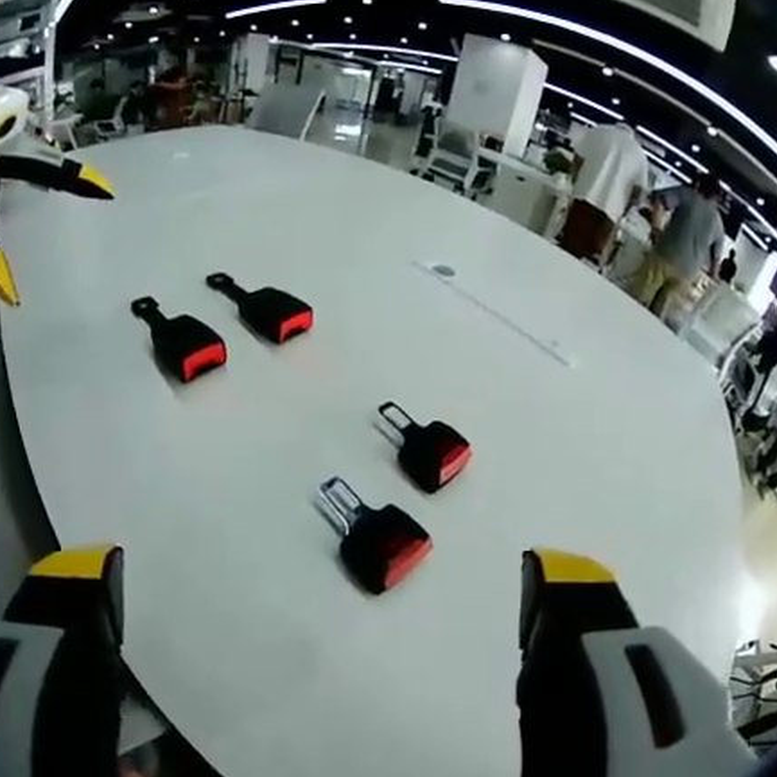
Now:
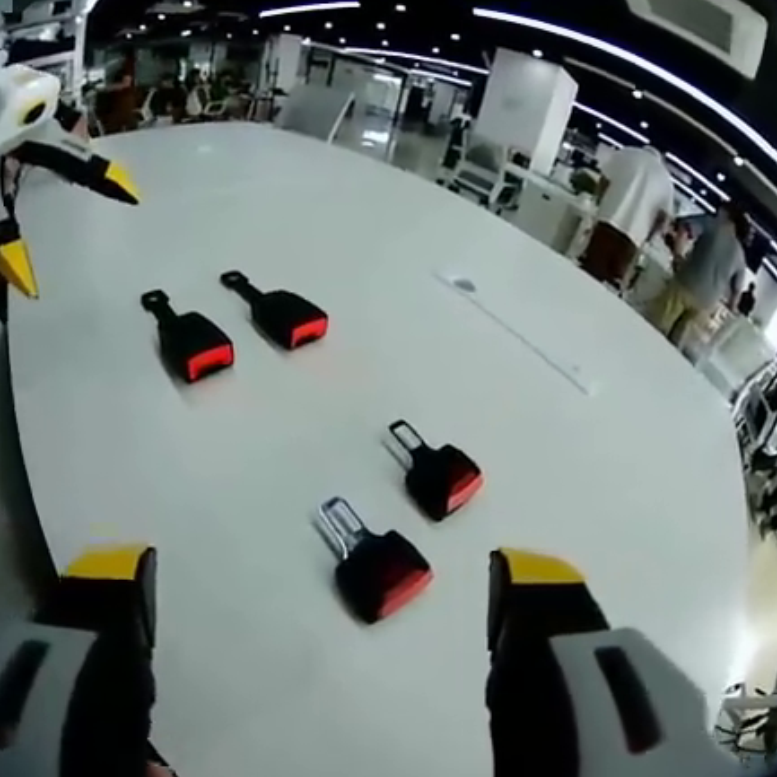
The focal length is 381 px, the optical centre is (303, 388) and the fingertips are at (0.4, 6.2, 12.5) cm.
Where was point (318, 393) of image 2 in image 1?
[308, 383]
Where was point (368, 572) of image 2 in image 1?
[370, 545]
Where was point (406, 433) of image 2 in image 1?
[395, 414]
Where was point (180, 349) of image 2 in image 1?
[173, 350]
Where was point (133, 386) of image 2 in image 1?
[129, 390]
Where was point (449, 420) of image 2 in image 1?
[434, 400]
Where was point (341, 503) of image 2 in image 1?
[339, 483]
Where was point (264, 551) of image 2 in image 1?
[269, 533]
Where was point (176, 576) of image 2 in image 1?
[181, 564]
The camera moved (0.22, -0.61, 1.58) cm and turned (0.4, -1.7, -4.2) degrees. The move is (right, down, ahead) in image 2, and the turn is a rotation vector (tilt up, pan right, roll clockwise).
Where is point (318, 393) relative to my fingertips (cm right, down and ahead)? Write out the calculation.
Match in image 1: (308, 383)
Lens distortion: small
With the camera's turn undone = (308, 383) rotated by (-0.4, 1.7, 4.2) degrees = (320, 386)
Parallax in y = 386 − 393 = -7 px, too small to triangulate
Depth by eye ≈ 33.2 cm
Right of the camera = (x − centre x) × depth ÷ focal length = (318 − 303) × 33.2 ÷ 381 = 1.3 cm
Down from the camera = (y − centre y) × depth ÷ focal length = (393 − 388) × 33.2 ÷ 381 = 0.4 cm
Offset = (right, down, depth) − fingertips = (1.3, 0.4, 33.2) − (0.4, 6.2, 12.5) = (0.9, -5.8, 20.7) cm
Between the fingers? no
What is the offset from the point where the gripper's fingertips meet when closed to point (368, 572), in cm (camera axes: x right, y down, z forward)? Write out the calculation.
Match in image 1: (370, 545)
Lens distortion: too large to triangulate
Depth by eye ≈ 20.2 cm
Right of the camera ≈ 3.8 cm
Down from the camera ≈ 10.7 cm
Offset = (right, down, depth) − fingertips = (3.8, 10.7, 20.2) − (0.4, 6.2, 12.5) = (3.4, 4.5, 7.7) cm
Between the fingers? no
